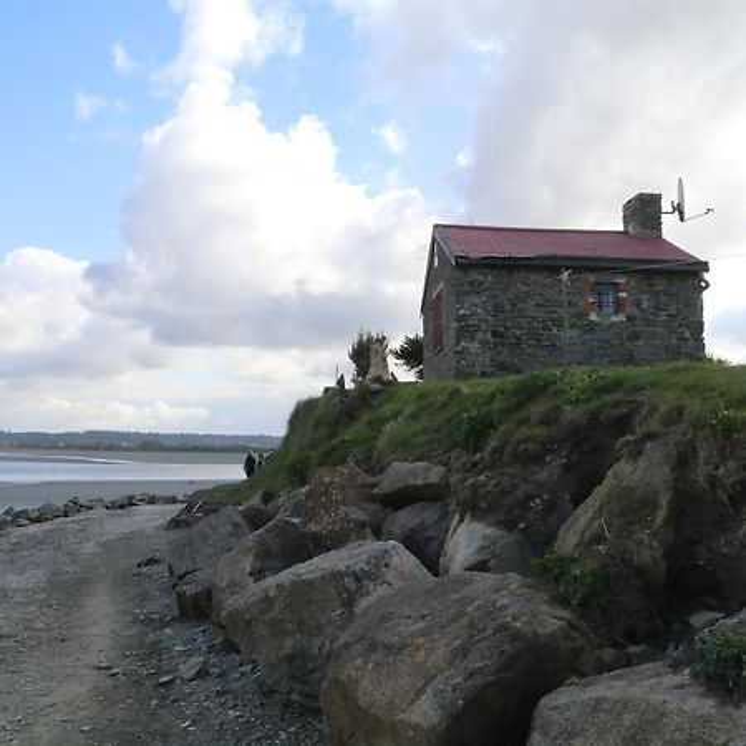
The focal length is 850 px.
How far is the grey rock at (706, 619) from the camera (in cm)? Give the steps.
Opposite edges: (692, 629), (723, 612)
True span: about 32.7 cm
Span in pixels = sqrt((723 - 692)^2 + (629 - 612)^2) = 35 px
Depth = focal length * true span / span in pixels = 850 * 32.7 / 35 = 794.1 cm
